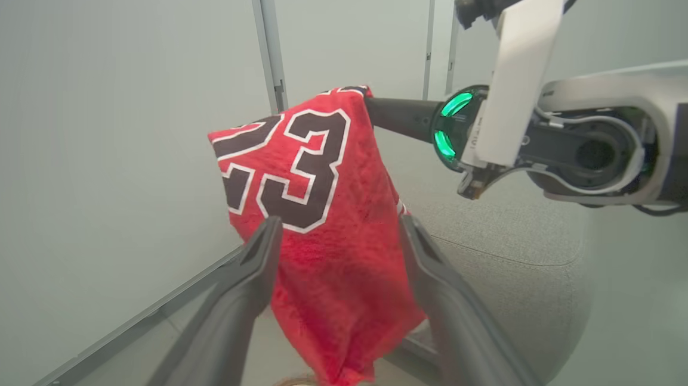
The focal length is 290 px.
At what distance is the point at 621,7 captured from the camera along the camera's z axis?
3.131 ft

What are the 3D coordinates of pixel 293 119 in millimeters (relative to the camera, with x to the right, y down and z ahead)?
(-31, -46, 183)

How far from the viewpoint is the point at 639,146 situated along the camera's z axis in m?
0.128

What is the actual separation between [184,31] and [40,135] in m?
0.335

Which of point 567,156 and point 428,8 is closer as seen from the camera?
point 567,156

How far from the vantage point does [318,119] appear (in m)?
0.181

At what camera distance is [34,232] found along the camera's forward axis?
0.484 m

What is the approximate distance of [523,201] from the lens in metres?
0.453

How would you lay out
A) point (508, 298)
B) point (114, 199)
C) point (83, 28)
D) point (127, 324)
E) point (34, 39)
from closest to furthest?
point (508, 298) < point (34, 39) < point (83, 28) < point (114, 199) < point (127, 324)

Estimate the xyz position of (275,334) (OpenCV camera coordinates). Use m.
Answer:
(-0.162, 0.340, 0.683)

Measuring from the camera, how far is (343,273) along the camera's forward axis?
182 millimetres

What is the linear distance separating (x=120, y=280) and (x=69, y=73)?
1.379 feet

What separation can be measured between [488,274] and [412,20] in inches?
52.59

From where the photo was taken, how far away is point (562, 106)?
14.4 centimetres

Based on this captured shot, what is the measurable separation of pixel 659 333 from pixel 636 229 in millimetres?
487

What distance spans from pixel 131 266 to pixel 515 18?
0.785m

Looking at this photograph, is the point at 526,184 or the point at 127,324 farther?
the point at 127,324

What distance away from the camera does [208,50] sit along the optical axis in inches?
26.51

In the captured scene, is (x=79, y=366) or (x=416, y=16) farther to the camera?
(x=416, y=16)

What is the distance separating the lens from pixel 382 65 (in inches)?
49.79

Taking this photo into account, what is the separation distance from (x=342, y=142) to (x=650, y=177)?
0.156 m

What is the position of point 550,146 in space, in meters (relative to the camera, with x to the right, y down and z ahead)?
(0.101, -0.023, 0.140)

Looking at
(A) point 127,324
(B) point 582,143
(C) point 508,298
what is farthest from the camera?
(A) point 127,324
